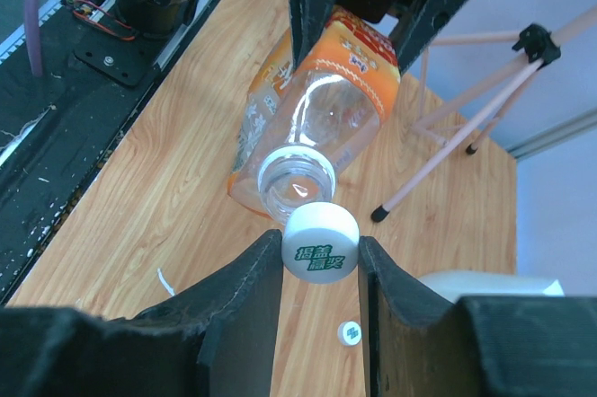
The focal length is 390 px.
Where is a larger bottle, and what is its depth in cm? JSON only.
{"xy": [316, 113], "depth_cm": 16.6}
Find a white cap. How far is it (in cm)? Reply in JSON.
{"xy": [319, 242], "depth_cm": 13.3}
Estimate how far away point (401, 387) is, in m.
0.060
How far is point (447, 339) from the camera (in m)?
0.041
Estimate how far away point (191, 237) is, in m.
0.431
